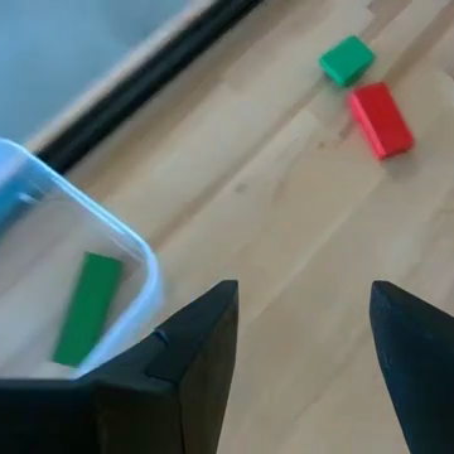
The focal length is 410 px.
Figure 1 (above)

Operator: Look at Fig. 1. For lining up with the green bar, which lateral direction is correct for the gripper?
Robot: Left.
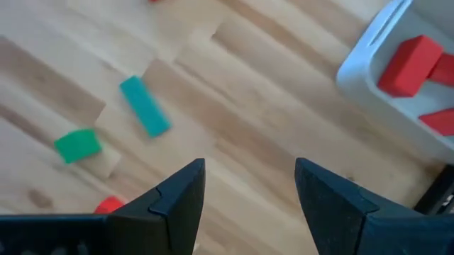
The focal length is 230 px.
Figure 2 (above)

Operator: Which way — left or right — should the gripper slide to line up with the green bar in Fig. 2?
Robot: Left.
